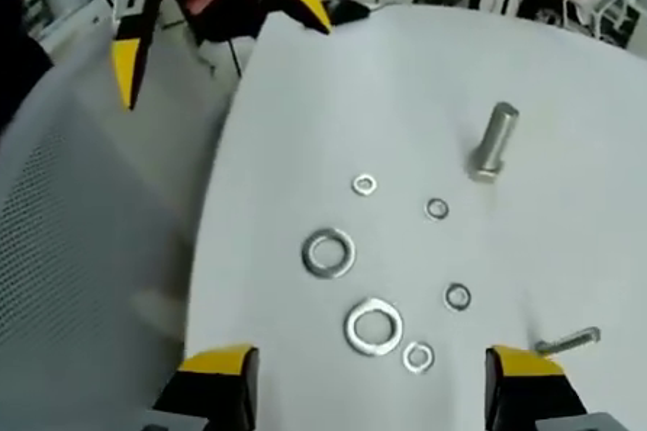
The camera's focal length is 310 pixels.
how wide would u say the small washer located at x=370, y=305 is 34 mm
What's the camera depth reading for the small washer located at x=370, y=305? 184 mm
